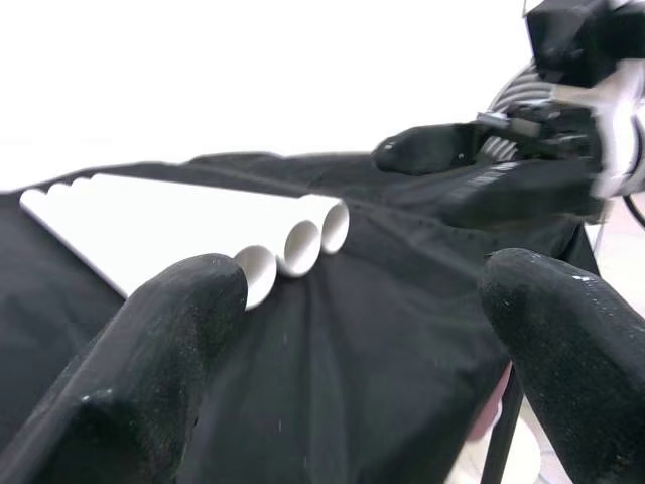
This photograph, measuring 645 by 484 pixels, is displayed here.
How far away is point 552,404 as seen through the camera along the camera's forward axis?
0.074 meters

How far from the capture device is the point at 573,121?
210mm

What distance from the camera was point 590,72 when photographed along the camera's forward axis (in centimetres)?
19.9

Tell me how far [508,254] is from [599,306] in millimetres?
29

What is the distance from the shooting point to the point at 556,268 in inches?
3.16

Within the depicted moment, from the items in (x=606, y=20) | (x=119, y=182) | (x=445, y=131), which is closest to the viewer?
(x=606, y=20)

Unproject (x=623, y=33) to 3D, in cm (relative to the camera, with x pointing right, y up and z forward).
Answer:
(13.7, 9.5, 19.2)

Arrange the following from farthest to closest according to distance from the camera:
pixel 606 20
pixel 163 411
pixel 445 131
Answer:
pixel 445 131, pixel 606 20, pixel 163 411

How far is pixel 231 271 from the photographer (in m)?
0.094

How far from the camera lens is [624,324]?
0.208ft

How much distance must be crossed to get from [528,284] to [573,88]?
18.1cm

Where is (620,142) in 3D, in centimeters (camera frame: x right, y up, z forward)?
(15.8, 5.2, 22.3)

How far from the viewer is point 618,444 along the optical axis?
6.1cm

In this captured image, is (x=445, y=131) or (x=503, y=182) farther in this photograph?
(x=445, y=131)

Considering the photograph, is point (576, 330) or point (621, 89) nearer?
point (576, 330)

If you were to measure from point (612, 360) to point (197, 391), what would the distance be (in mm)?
69

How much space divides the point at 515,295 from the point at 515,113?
7.41 inches

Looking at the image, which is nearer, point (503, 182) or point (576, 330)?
point (576, 330)

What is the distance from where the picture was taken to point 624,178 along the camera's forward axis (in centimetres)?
22.5

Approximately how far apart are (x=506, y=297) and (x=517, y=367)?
0.015 metres

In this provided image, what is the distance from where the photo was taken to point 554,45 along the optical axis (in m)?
0.203

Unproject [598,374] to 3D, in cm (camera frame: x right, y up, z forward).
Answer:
(4.1, -2.1, 6.3)

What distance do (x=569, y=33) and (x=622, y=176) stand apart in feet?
0.273
